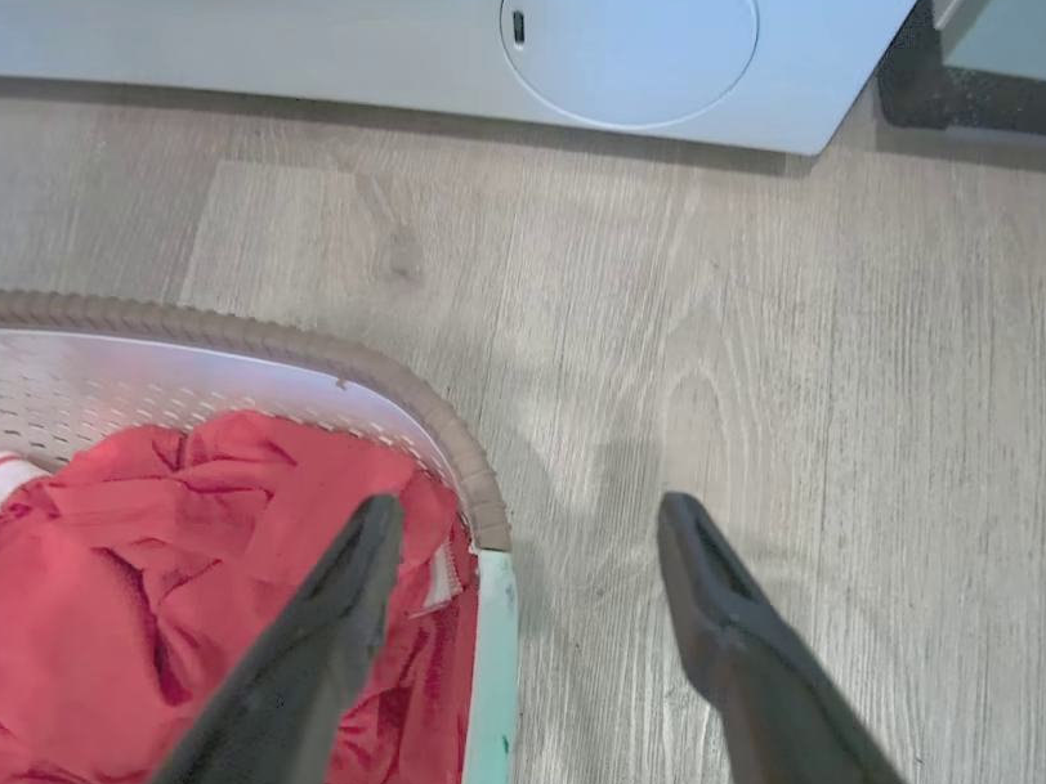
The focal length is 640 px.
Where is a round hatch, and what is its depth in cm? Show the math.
Pixel: (630, 30)
Opposite edges: (505, 36), (758, 36)
Span in the image = 758 − 505 = 253 px
True span ≈ 10.6 cm
Distance from the camera = focal length × true span / span in the image = 640 × 10.6 / 253 = 26.8 cm
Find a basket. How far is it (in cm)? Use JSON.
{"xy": [84, 309], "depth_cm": 21.0}
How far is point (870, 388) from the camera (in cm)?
33.3
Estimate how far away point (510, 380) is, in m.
0.341
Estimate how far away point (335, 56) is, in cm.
30.6
